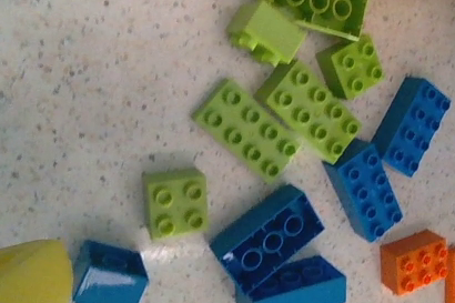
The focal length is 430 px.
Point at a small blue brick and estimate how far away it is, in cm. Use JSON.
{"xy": [259, 242], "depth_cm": 25.7}
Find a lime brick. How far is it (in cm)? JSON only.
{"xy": [291, 92], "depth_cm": 25.1}
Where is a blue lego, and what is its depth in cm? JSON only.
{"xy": [357, 175], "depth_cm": 27.7}
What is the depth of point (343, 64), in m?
0.26
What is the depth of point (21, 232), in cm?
21.8
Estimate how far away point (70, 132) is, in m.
0.22
